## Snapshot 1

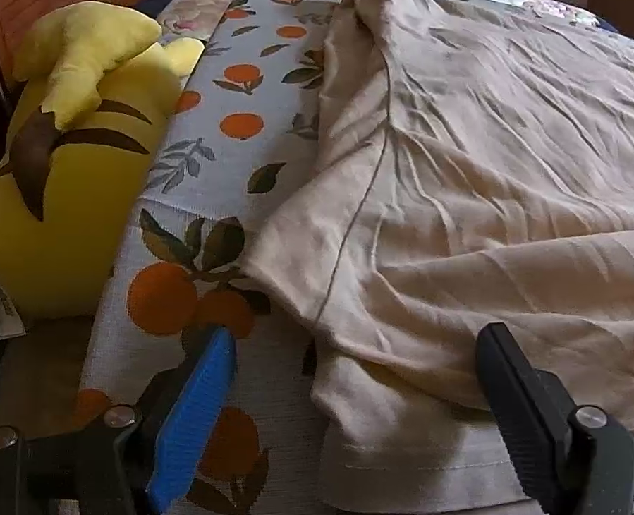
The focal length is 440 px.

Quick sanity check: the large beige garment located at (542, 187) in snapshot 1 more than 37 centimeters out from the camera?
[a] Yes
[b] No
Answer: [b] No
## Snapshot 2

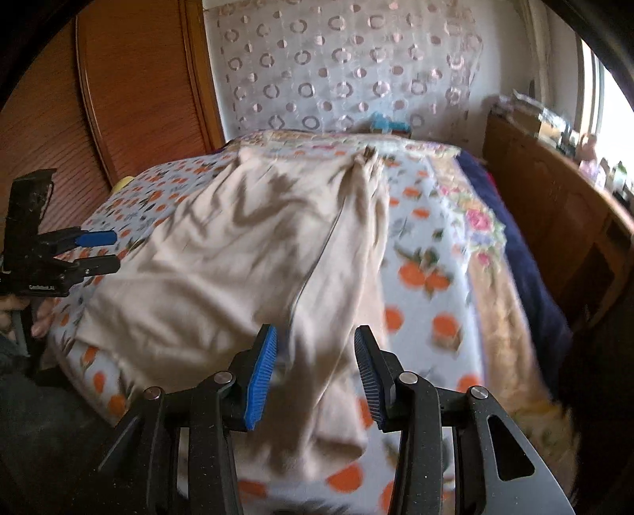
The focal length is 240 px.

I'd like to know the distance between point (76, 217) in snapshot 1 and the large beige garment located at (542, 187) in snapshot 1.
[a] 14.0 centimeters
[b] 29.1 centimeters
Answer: [b] 29.1 centimeters
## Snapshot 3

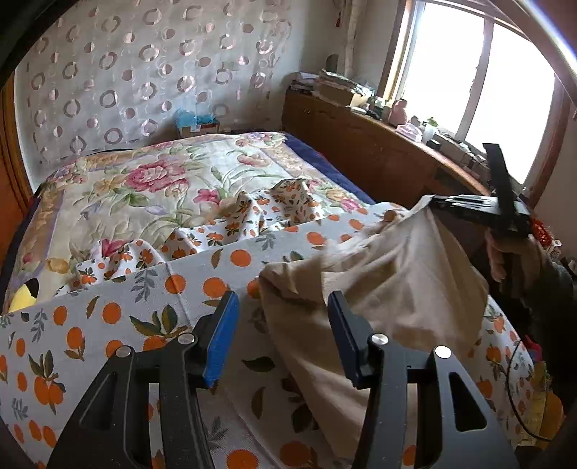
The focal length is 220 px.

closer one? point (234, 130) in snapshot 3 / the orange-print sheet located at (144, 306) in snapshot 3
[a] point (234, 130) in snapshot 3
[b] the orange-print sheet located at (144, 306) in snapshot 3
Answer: [b] the orange-print sheet located at (144, 306) in snapshot 3
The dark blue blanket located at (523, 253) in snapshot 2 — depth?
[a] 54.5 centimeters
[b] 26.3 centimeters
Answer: [a] 54.5 centimeters
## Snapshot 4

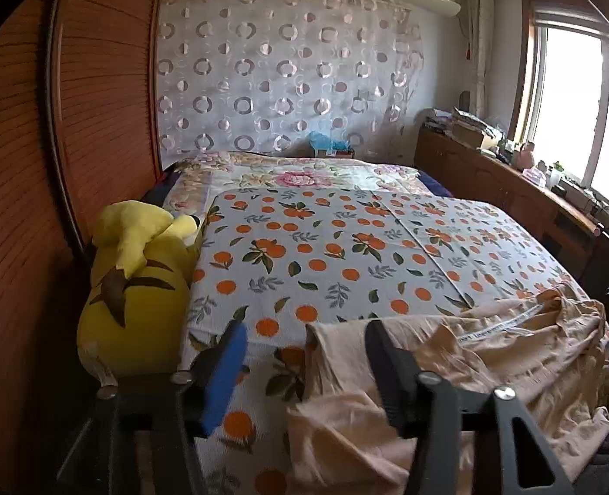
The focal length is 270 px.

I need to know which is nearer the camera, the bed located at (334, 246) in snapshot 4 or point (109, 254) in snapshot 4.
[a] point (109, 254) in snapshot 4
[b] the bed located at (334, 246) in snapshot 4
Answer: [b] the bed located at (334, 246) in snapshot 4
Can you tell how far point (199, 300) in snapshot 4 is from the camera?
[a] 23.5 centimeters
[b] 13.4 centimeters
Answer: [a] 23.5 centimeters
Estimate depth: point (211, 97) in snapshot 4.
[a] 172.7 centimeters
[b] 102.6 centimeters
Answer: [a] 172.7 centimeters
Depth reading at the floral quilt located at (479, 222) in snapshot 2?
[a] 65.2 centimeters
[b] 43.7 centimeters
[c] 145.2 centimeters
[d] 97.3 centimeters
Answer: [a] 65.2 centimeters
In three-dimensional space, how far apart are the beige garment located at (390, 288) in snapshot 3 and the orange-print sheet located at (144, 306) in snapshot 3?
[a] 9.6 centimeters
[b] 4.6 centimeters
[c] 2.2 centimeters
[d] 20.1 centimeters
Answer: [d] 20.1 centimeters
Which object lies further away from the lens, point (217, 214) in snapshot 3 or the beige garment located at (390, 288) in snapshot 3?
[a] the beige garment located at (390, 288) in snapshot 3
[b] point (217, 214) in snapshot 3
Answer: [b] point (217, 214) in snapshot 3
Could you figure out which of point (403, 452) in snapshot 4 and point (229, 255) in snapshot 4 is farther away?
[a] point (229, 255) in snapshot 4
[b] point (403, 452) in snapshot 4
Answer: [a] point (229, 255) in snapshot 4
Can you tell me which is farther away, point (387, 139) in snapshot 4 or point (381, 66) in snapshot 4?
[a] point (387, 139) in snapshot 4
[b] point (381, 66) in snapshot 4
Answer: [a] point (387, 139) in snapshot 4
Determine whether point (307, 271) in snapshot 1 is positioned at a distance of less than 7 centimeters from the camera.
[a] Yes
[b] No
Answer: [b] No
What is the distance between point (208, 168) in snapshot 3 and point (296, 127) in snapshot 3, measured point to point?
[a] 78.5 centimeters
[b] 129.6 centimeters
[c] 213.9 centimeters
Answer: [b] 129.6 centimeters
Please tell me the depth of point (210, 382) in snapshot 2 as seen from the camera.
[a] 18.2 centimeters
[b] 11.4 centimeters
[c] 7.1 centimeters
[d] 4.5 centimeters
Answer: [c] 7.1 centimeters
